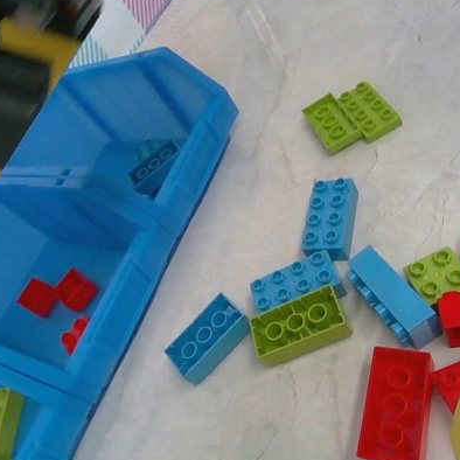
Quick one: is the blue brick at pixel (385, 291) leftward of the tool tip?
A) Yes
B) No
B
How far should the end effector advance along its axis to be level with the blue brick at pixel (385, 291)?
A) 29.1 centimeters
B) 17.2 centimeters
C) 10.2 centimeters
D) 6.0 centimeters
B
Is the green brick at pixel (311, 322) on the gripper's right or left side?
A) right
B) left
A
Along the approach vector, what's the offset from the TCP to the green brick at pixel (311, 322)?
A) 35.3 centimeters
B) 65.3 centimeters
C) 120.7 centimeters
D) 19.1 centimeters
D
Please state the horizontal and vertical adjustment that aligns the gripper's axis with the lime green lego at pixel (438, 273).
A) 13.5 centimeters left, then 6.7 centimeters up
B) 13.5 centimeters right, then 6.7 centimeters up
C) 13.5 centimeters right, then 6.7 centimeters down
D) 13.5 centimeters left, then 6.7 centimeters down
C
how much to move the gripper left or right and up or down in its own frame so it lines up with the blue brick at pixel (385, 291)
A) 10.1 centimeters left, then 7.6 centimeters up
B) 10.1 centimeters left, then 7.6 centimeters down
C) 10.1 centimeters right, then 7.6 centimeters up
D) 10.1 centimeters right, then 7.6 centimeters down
D
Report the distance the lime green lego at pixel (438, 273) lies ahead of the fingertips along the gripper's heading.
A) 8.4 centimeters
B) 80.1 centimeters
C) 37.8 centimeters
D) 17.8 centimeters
D
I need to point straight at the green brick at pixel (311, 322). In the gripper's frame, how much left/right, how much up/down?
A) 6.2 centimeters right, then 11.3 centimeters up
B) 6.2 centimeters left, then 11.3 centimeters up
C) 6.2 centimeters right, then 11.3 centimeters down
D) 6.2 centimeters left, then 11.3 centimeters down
C
